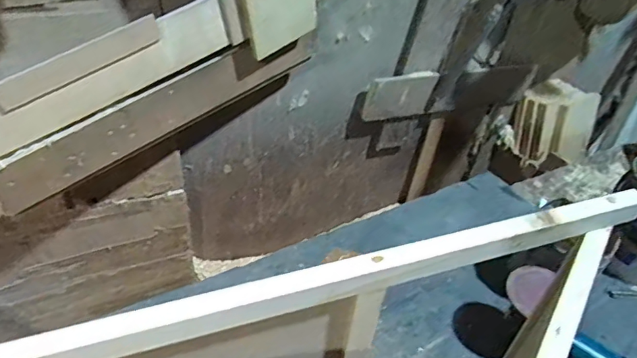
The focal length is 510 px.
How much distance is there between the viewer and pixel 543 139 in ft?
4.85

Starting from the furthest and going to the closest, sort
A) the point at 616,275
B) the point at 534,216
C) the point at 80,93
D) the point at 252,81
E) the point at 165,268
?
the point at 165,268
the point at 616,275
the point at 252,81
the point at 80,93
the point at 534,216

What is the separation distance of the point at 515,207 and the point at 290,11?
2.055 feet

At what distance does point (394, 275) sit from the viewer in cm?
42.5

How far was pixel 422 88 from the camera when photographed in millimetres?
1198

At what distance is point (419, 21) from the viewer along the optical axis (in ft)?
3.59

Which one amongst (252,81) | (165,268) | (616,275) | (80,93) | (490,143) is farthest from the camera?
(490,143)

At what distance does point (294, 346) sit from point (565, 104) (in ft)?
4.11

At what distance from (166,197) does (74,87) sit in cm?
37.9

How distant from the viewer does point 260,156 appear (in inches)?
44.22

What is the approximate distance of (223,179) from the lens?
1.11 metres

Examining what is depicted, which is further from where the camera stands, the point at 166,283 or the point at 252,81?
the point at 166,283

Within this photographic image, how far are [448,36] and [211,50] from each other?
2.072ft

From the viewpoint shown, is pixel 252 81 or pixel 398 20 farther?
pixel 398 20

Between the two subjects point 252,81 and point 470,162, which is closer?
point 252,81

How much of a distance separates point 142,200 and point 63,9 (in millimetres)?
404

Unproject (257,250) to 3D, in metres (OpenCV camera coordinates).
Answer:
(-0.162, 0.190, 1.348)

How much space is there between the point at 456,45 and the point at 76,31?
828mm

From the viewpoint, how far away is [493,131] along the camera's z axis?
4.910 ft

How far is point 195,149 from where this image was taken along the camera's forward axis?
101.0cm

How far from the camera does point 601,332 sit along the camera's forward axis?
858 millimetres

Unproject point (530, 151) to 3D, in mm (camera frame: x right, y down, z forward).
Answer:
(598, -79, 1504)

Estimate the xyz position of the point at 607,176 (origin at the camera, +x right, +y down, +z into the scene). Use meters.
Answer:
(0.692, -0.005, 1.292)
